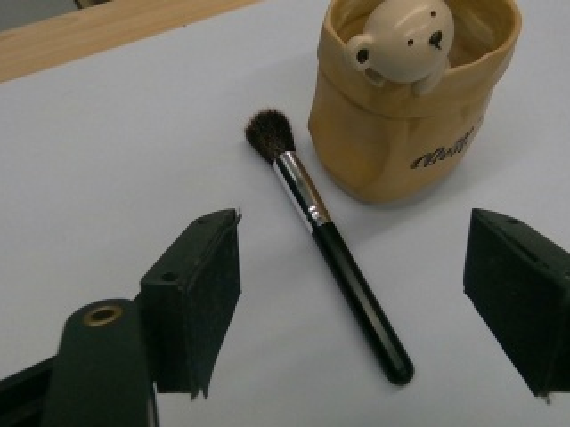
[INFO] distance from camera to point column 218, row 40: 10.6 inches
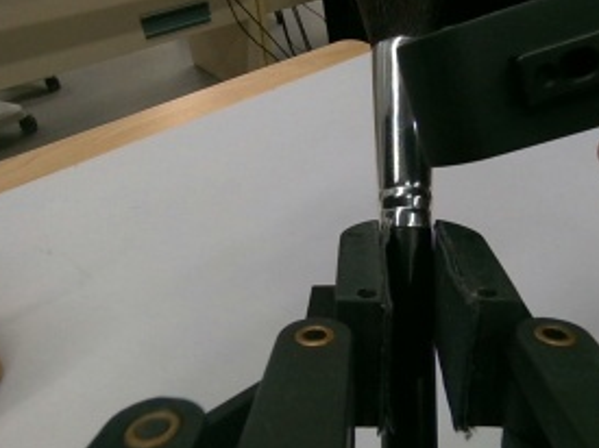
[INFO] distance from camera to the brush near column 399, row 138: 3.6 inches
